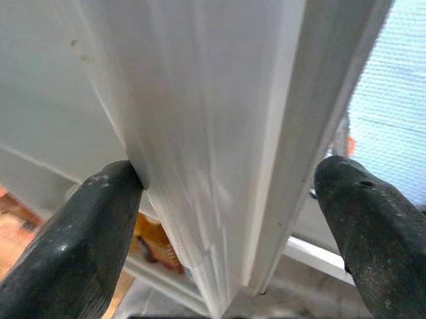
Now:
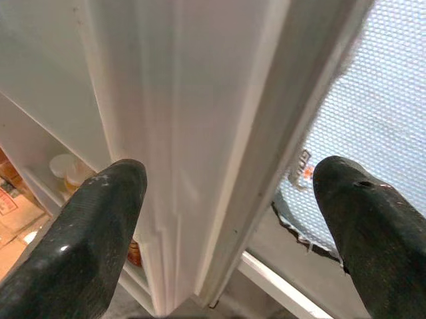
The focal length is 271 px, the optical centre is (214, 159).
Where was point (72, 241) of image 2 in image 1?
on the gripper
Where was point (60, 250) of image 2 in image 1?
on the gripper
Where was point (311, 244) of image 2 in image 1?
hidden
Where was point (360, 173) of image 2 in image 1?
on the gripper
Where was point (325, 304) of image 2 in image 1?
hidden
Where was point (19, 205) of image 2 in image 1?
hidden
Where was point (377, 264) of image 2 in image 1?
on the gripper
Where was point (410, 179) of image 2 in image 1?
out of view
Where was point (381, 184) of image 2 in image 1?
on the gripper
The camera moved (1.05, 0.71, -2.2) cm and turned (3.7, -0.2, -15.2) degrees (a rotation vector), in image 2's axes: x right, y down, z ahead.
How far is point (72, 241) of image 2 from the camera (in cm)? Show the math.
Same point in image 1: it moves with the camera, so can't triangulate
Depth ≈ 5.6 cm
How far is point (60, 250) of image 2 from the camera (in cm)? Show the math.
Same point in image 1: it moves with the camera, so can't triangulate
Depth ≈ 5.4 cm
